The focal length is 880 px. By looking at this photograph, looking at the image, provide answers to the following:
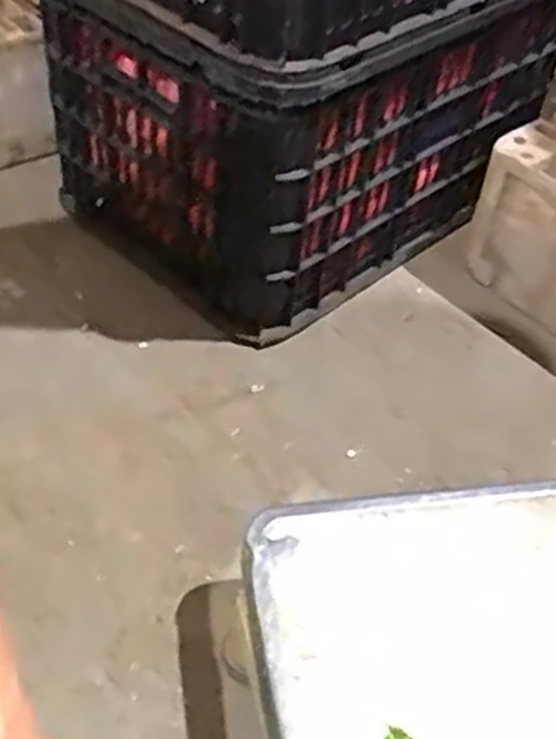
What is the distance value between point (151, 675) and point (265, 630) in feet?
0.377

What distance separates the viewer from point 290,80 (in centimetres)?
63.1

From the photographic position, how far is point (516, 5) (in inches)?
31.68

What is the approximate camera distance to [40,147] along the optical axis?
0.990 metres

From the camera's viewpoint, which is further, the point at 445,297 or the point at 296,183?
the point at 445,297

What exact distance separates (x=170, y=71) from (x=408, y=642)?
476 millimetres

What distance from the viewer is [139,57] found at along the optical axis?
727 millimetres

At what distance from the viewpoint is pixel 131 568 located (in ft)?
2.095

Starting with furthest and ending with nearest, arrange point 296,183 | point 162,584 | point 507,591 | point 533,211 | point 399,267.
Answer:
point 399,267, point 533,211, point 296,183, point 162,584, point 507,591

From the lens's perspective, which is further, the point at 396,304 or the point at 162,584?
the point at 396,304

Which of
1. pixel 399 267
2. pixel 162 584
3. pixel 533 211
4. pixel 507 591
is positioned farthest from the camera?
pixel 399 267

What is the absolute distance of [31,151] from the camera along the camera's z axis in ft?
3.238

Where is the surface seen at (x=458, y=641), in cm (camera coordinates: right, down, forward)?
(10.8, 16.3, 52.7)

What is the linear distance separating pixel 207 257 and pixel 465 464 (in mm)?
293

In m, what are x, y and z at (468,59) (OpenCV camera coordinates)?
(0.176, -0.285, 0.803)

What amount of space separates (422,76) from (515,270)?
230 mm

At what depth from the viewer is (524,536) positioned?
0.583m

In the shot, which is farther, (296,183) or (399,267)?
(399,267)

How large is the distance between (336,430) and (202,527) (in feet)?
0.483

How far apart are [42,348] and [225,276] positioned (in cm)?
17.8

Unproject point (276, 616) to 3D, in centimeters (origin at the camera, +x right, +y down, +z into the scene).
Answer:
(-0.1, 14.7, 52.2)

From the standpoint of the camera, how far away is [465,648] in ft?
1.718

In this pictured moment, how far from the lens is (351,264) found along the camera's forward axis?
2.831ft
